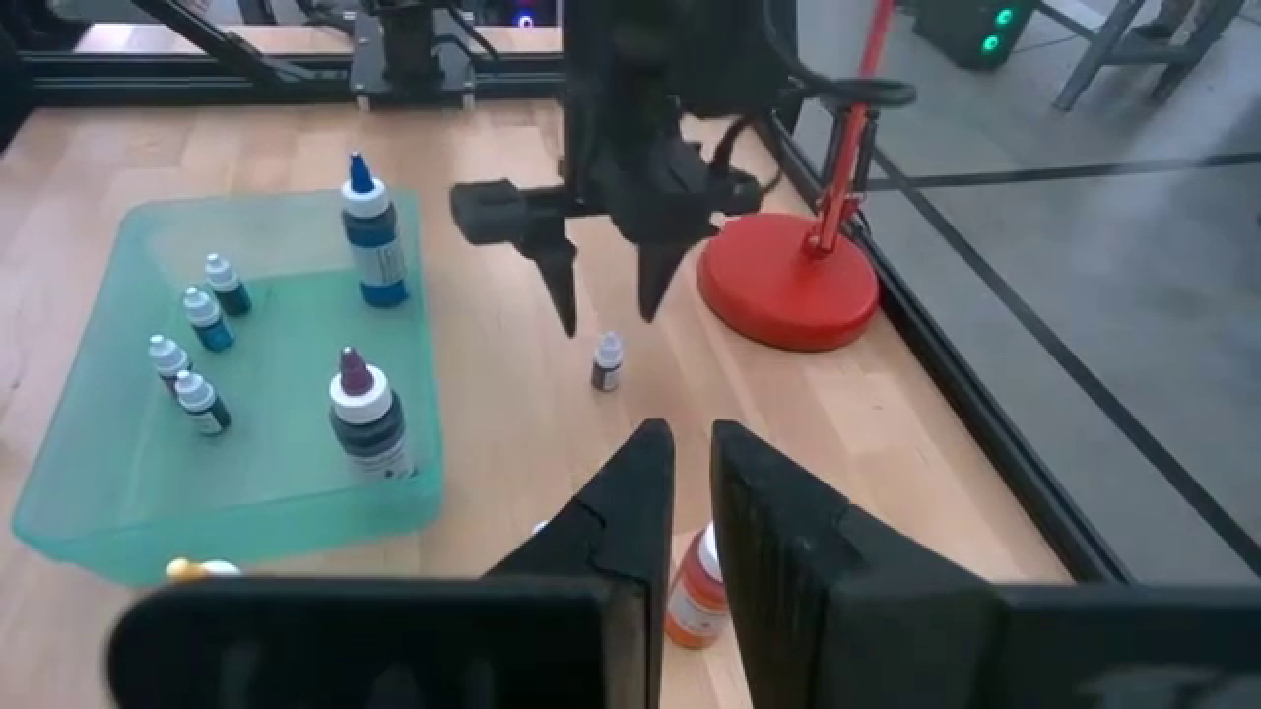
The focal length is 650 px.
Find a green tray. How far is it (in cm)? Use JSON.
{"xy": [146, 493], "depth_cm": 35.7}
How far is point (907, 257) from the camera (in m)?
2.20
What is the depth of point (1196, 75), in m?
3.41
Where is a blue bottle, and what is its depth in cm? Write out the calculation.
Position in the image: (369, 219)
Opposite edges: (347, 235), (394, 226)
Size in the image = √((394 - 347)² + (235 - 226)²) = 48 px
True size ≈ 3.0 cm
Distance = focal length · true size / size in the image = 650 · 3.0 / 48 = 40.6 cm
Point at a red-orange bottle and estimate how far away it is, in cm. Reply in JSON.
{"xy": [698, 613], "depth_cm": 31.1}
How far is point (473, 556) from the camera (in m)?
0.36
